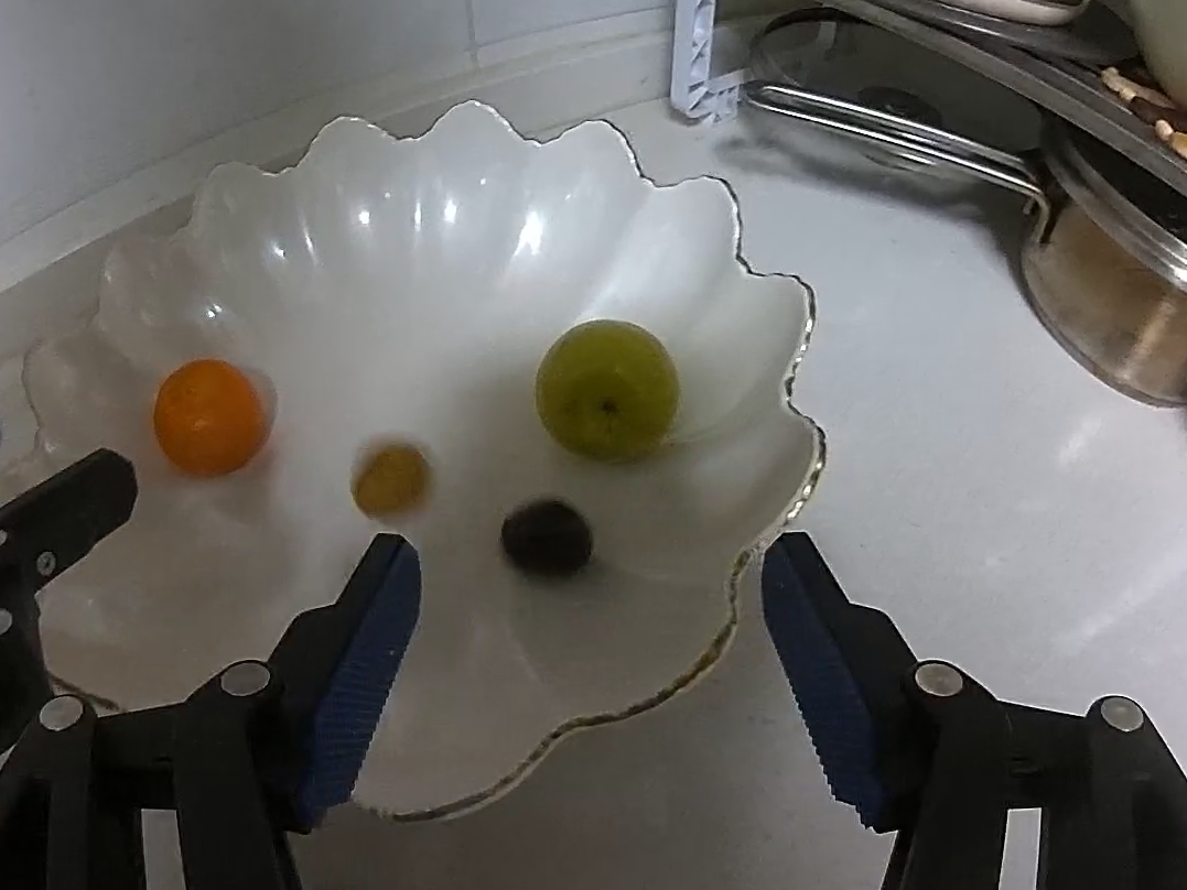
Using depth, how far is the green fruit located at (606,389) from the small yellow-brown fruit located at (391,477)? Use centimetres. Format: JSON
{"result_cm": 8.6}
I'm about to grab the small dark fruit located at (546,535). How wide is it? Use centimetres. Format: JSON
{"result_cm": 2.9}
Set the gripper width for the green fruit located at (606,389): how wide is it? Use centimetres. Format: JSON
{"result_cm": 4.7}
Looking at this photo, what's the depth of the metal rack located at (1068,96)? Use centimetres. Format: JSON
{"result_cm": 21.0}
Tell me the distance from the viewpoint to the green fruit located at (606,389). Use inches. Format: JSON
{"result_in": 8.4}
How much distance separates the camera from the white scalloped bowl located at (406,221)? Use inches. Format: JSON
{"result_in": 11.6}
